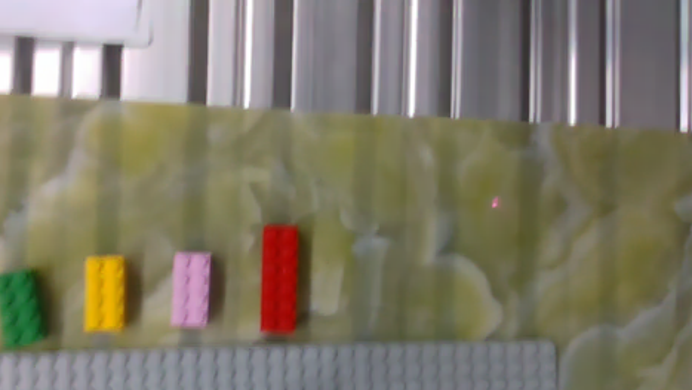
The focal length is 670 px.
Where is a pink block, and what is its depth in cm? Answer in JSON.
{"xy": [193, 291], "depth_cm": 29.5}
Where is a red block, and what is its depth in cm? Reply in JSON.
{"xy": [280, 279], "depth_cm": 29.8}
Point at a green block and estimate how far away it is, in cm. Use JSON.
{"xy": [21, 307], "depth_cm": 29.0}
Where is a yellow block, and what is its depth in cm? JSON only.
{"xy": [107, 292], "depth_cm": 29.2}
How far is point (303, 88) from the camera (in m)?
0.31
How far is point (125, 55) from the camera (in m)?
0.31
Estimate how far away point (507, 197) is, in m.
0.32
